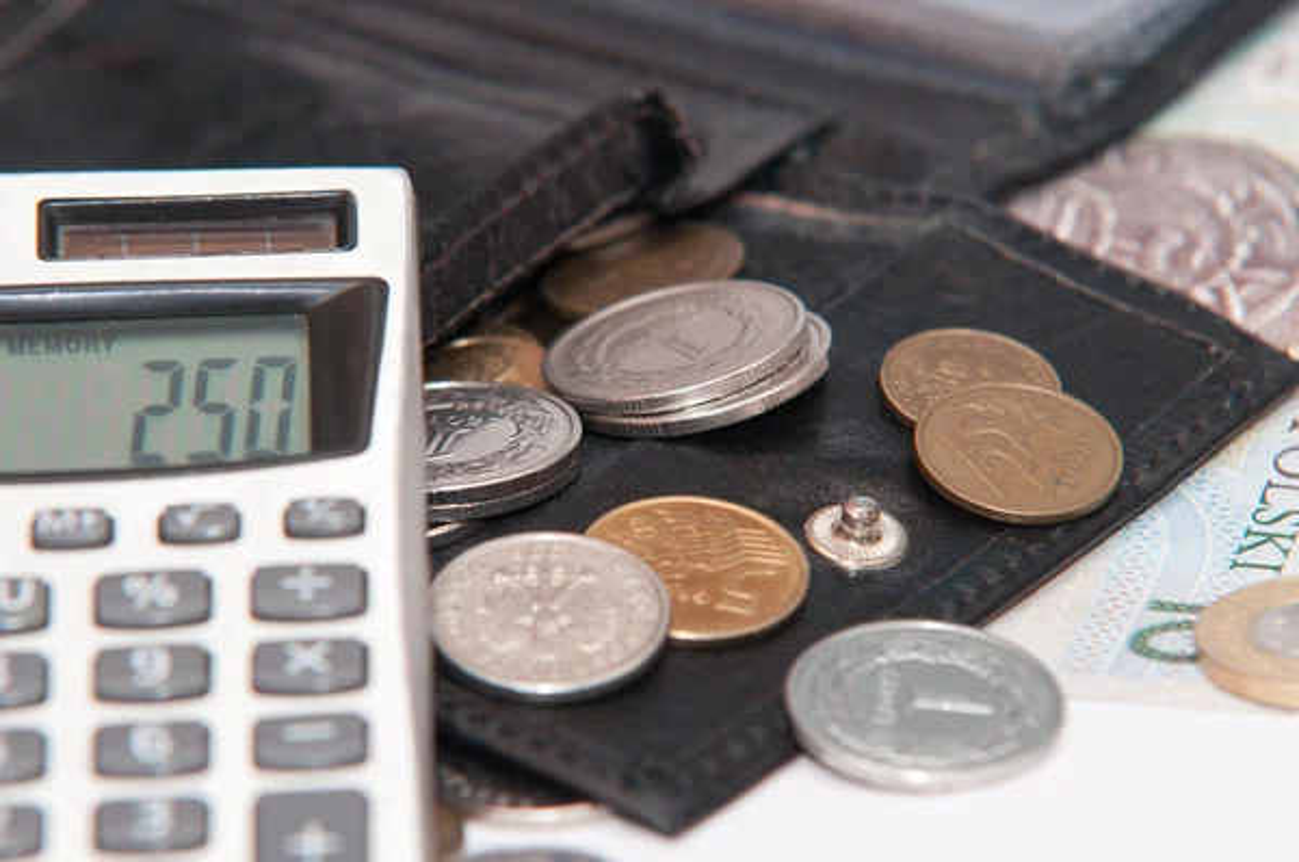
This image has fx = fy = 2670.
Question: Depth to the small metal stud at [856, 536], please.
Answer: 24 cm

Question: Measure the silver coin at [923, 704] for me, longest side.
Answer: 2 cm

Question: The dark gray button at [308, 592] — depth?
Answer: 21 cm

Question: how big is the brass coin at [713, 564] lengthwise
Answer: 2 cm

